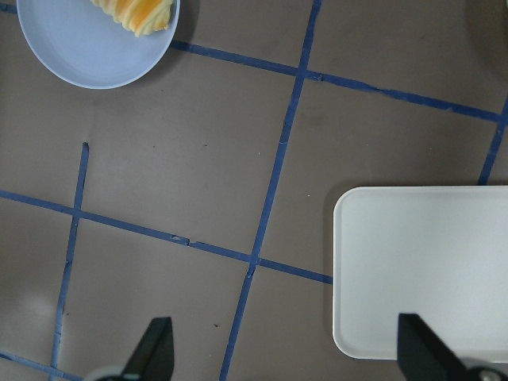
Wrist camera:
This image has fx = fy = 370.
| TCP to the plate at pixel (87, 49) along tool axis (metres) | 0.32 |
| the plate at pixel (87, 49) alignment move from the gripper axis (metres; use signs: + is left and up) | [0.22, 0.20] |
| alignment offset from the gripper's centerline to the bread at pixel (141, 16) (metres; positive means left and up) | [0.14, 0.22] |
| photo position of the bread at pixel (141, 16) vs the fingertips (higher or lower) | higher |
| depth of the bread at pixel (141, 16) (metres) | 0.41 |
